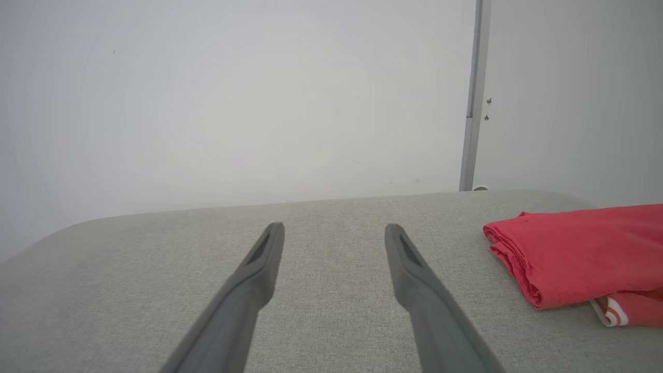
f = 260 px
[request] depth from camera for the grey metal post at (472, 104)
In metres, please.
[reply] The grey metal post at (472, 104) sits about 0.570 m away.
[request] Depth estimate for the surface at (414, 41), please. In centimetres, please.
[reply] The camera is 51.7 cm from the surface at (414, 41).
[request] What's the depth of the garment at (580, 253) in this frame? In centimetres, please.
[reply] I'd say 23.5 cm.
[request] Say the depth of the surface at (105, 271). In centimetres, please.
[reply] The camera is 35.3 cm from the surface at (105, 271).
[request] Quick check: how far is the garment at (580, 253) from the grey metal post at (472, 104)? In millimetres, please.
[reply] Approximately 425 mm.
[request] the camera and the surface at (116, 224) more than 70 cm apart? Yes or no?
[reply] no
